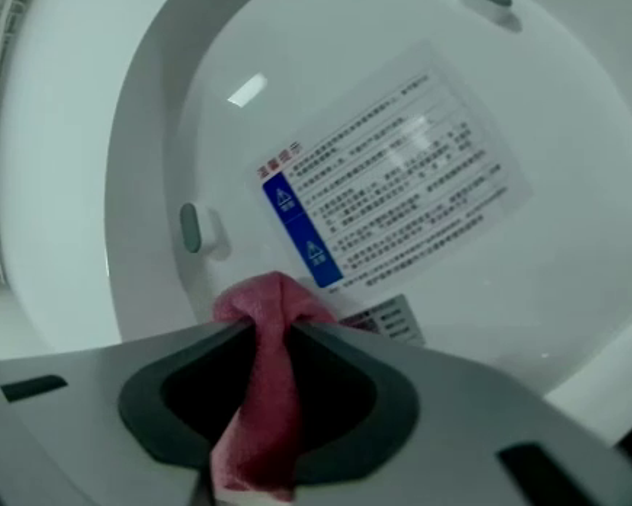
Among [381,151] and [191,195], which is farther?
[191,195]

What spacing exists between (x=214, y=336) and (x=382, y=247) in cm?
10.1

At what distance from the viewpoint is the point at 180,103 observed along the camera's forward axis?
0.14 m

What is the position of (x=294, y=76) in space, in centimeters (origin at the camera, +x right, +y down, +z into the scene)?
(-1.0, -11.7, 11.8)

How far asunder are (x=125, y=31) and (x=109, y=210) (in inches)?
12.21

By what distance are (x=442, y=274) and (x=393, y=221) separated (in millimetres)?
43

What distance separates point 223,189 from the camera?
0.14m

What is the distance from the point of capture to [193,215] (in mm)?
139

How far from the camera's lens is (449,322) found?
13.3cm

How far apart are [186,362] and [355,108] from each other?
15.1 centimetres

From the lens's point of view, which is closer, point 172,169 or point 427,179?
point 427,179

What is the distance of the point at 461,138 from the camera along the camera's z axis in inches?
4.29

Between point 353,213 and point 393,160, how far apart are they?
1.50 inches

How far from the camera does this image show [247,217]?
145mm

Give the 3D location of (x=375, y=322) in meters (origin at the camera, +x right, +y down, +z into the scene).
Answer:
(0.038, 0.044, 0.142)

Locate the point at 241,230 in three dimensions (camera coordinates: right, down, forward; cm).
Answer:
(-5.2, -1.5, 14.8)

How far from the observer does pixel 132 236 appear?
127mm

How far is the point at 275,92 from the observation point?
123mm

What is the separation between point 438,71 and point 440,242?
0.10 meters

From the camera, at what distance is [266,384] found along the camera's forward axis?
10.8 cm
